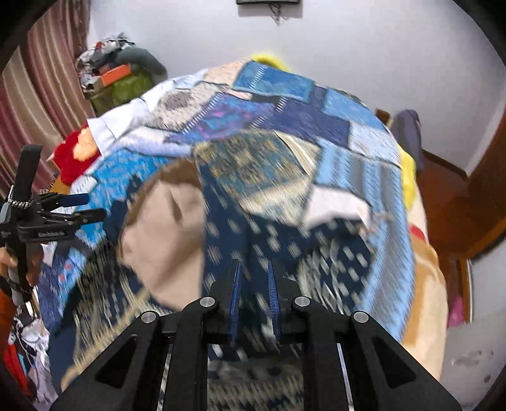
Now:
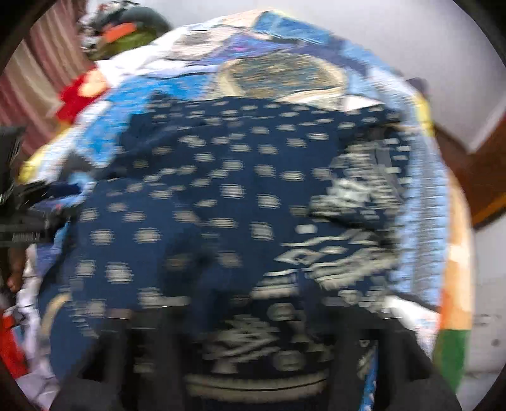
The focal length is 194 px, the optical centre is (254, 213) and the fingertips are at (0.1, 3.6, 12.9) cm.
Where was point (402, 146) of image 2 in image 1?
[362, 258]
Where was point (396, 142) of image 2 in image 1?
[357, 255]
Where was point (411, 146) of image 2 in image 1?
[372, 254]
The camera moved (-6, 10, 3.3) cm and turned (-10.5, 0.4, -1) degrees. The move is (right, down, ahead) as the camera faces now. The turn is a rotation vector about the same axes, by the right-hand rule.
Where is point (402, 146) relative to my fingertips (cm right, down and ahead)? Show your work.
Same point in image 1: (362, 258)
Lens distortion: too large to triangulate
Depth by eye ≈ 18.4 cm
Right of the camera ≈ 18.9 cm
Down from the camera ≈ -8.5 cm
From the fingertips = (right, down, depth) - fingertips = (18.9, -8.5, 18.4) - (0.1, 3.6, 12.9) = (18.8, -12.1, 5.5) cm
Would the fingertips close on that exact spot? no
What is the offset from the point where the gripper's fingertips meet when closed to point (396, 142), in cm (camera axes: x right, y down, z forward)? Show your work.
Same point in image 1: (357, 255)
Lens distortion: too large to triangulate
Depth by eye ≈ 18.5 cm
Right of the camera ≈ 18.0 cm
Down from the camera ≈ -8.9 cm
From the fingertips = (right, down, depth) - fingertips = (18.0, -8.9, 18.5) - (0.1, 3.6, 12.9) = (17.9, -12.5, 5.6) cm
Would the fingertips close on that exact spot? no
